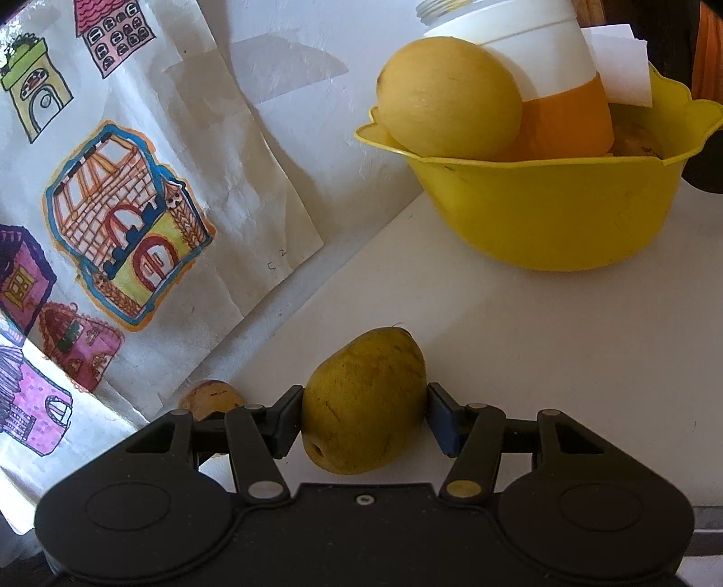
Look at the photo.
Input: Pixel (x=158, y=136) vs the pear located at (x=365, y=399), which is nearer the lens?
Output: pear located at (x=365, y=399)
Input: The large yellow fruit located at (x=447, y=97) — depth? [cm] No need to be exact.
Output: 9
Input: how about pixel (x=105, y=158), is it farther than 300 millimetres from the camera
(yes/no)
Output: no
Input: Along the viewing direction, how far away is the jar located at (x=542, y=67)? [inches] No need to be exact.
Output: 4
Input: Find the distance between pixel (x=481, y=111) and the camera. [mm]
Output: 96
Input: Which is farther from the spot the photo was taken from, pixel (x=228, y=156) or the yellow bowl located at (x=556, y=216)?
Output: pixel (x=228, y=156)
